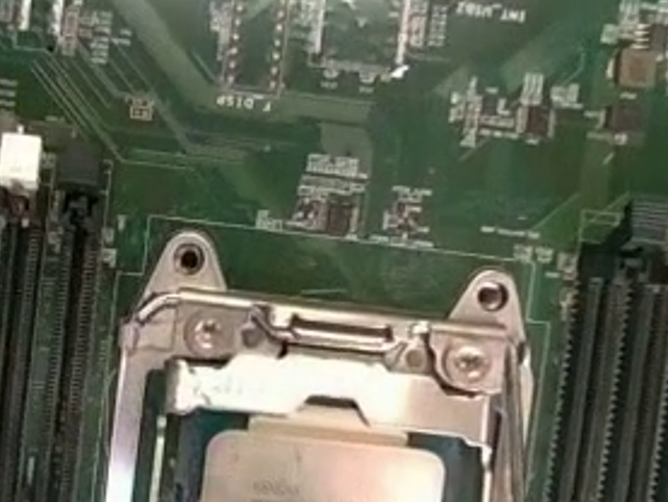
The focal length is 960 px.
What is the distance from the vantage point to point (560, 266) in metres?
0.184

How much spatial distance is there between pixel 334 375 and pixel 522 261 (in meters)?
0.042

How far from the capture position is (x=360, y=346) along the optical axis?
0.172 m

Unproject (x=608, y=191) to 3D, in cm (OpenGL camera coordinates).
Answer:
(5.1, 1.1, -18.6)

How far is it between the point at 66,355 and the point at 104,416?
13 millimetres

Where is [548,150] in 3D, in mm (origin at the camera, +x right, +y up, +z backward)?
(39, 18, -184)

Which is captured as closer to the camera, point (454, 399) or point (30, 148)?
point (30, 148)

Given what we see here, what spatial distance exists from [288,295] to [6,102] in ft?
0.202

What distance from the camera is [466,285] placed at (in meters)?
0.180

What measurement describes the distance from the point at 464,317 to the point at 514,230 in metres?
0.019

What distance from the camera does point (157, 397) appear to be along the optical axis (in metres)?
0.168

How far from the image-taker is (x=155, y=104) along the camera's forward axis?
17.2 cm

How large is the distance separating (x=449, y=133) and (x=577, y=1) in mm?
34

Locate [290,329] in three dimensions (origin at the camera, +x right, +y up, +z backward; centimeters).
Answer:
(-0.8, -1.4, -17.0)

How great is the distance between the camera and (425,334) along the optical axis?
174 millimetres

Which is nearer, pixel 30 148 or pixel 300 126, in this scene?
pixel 30 148

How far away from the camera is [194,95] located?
17.3 cm

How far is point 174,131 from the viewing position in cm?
17.2

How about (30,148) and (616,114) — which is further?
(616,114)

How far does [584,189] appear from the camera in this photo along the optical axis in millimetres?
185

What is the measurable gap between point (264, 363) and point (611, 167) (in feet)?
0.246
